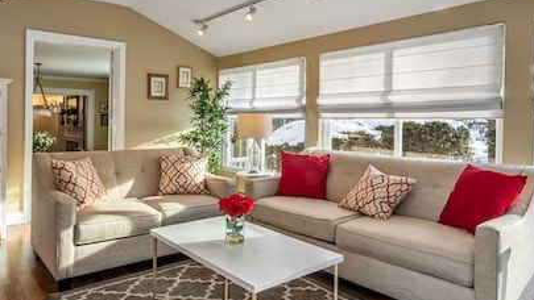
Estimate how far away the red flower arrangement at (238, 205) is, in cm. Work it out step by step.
Endpoints: (218, 205), (253, 205)
True span ≈ 21.5 cm
Span in the image = 253 - 218 = 35 px
Focal length ≈ 410 px
Depth = focal length * true span / span in the image = 410 * 21.5 / 35 = 251.9 cm
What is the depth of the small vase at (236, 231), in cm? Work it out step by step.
Endpoints: (235, 216), (235, 244)
True span ≈ 17.2 cm
Span in the image = 244 - 216 = 28 px
Depth = focal length * true span / span in the image = 410 * 17.2 / 28 = 251.9 cm
